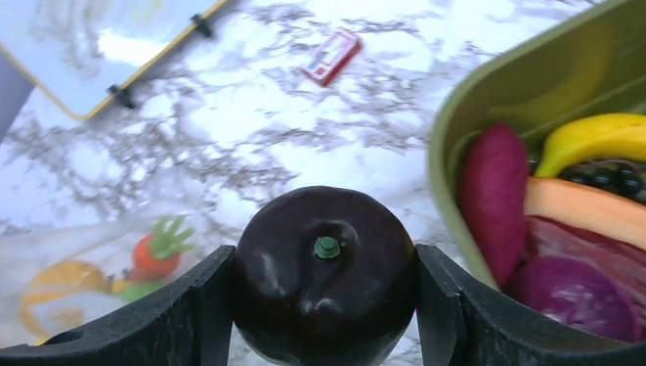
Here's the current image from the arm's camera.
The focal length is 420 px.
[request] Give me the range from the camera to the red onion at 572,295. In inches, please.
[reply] Roughly 9.1 inches
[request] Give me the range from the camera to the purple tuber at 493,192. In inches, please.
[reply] Roughly 10.7 inches
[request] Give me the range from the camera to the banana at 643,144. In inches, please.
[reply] Roughly 12.6 inches
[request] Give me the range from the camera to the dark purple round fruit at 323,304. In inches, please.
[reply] Roughly 4.4 inches
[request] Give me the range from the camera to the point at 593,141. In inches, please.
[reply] Roughly 13.0 inches
